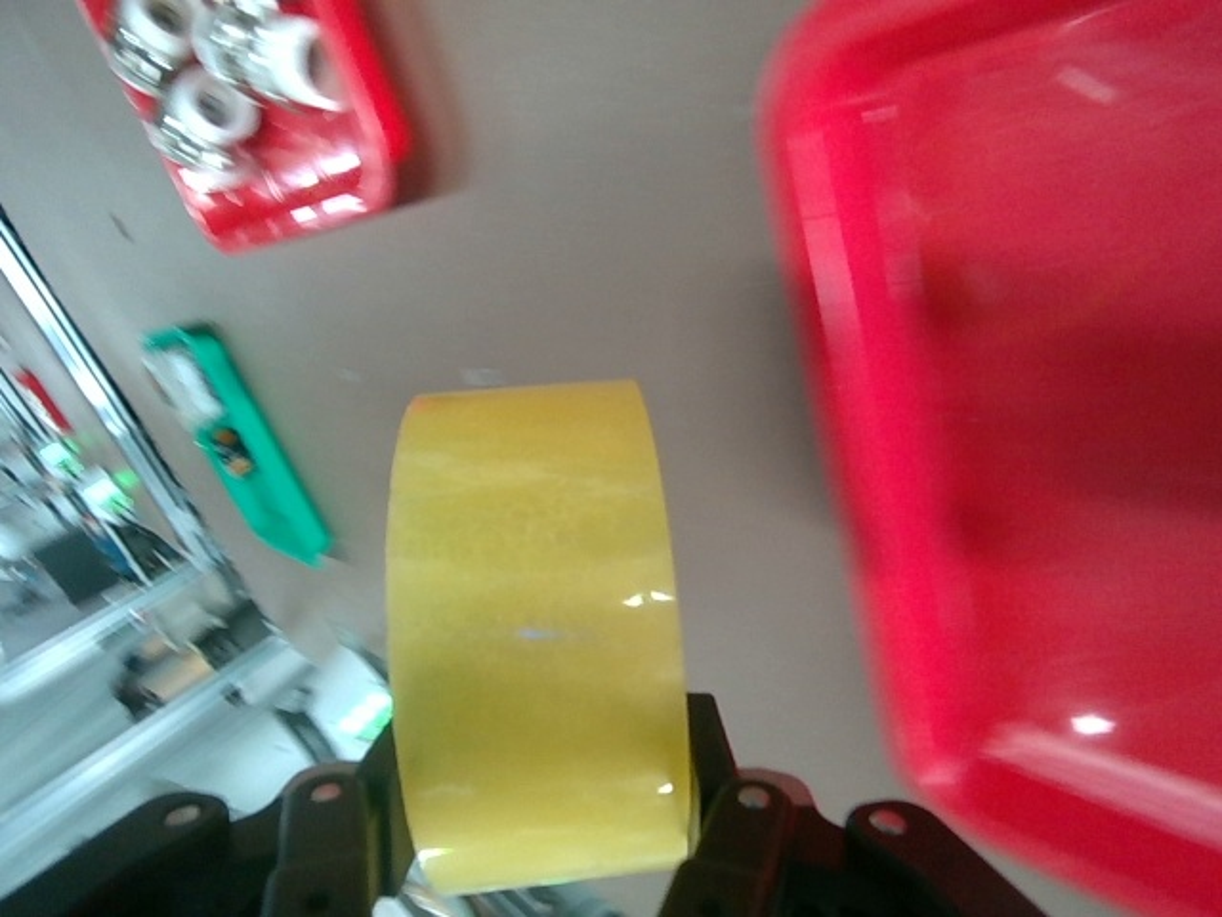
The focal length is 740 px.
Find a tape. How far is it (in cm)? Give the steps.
Pixel: (541, 705)
Endpoints: (390, 648), (677, 626)
Apparent size = sqrt((677 - 390)**2 + (648 - 626)**2) = 288 px
True size ~ 4.8 cm
Distance = focal length * true size / apparent size = 740 * 4.8 / 288 = 12.3 cm
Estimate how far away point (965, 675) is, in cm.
31.0
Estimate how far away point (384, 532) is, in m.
0.771
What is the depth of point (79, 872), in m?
0.098
